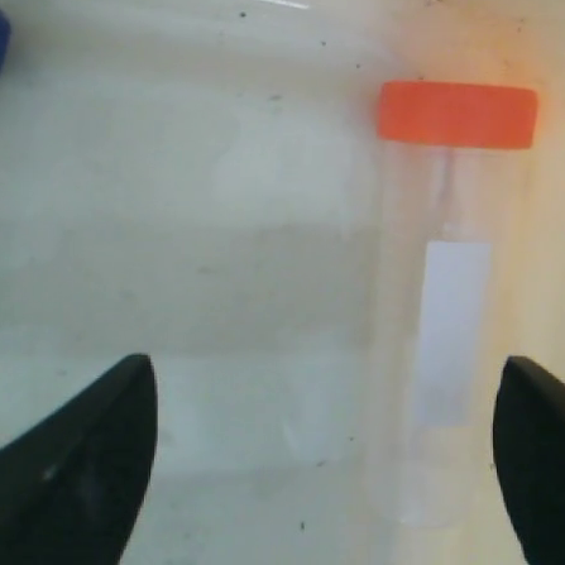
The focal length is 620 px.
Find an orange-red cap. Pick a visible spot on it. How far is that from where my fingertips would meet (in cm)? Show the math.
Where the fingertips would meet: at (331, 402), depth ≈ 12.0 cm
Orange-red cap: at (458, 114), depth ≈ 13.0 cm
Forward = object depth − fingertip depth = 13.0 − 12.0 = 1.0 cm
Right of the fingertips ≈ 2.6 cm
Down from the fingertips ≈ -5.7 cm
Straight-line distance = √(forward² + right² + down²) = √(1.0² + 2.6² + (-5.7)²) = 6.3 cm
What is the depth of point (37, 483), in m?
0.074
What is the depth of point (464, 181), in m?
0.155
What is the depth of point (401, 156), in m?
0.152
